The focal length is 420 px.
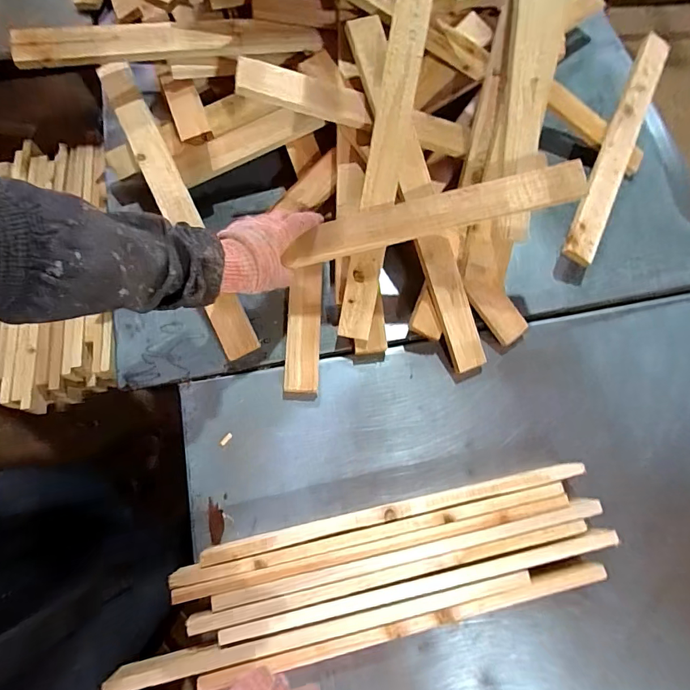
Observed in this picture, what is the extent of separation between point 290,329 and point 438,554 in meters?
0.352

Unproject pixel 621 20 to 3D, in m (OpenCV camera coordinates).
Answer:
(1.157, -1.360, 1.747)

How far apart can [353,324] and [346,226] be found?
0.442ft

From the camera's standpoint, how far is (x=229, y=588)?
0.490 meters

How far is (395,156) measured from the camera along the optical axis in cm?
56.0

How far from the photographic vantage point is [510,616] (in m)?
0.539

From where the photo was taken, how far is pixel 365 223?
55.1 cm

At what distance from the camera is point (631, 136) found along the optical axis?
0.706 meters

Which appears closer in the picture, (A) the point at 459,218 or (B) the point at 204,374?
(A) the point at 459,218

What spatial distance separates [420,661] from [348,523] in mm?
188

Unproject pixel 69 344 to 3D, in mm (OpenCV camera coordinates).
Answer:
(-474, -1, 709)

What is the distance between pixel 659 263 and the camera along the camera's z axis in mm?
683

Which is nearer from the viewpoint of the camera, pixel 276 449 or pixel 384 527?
pixel 384 527

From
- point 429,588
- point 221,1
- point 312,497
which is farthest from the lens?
point 221,1

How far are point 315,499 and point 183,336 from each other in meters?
0.302

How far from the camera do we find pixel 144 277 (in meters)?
0.410

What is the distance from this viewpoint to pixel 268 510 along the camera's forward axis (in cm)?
56.2

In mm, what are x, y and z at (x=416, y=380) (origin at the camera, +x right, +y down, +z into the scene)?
(105, 53, 619)

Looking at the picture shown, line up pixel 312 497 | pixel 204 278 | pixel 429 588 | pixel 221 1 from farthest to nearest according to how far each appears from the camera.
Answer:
pixel 221 1
pixel 312 497
pixel 429 588
pixel 204 278

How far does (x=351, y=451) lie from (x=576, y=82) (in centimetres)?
80.0

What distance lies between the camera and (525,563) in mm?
519

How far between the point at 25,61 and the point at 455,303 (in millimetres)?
690

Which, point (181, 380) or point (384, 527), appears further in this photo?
point (181, 380)
